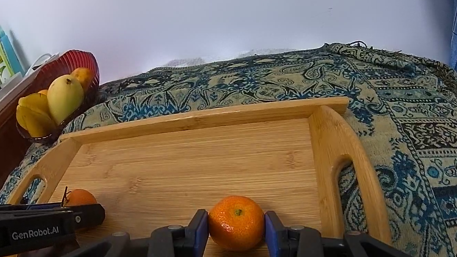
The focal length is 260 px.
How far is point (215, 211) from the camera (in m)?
0.143
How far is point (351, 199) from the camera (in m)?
0.183
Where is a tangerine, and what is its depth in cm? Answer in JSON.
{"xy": [236, 219], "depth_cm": 13.6}
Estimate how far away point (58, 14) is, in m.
0.492
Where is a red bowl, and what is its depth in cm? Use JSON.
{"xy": [74, 59], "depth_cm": 45.8}
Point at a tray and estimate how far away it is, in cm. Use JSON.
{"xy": [152, 171], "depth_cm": 24.5}
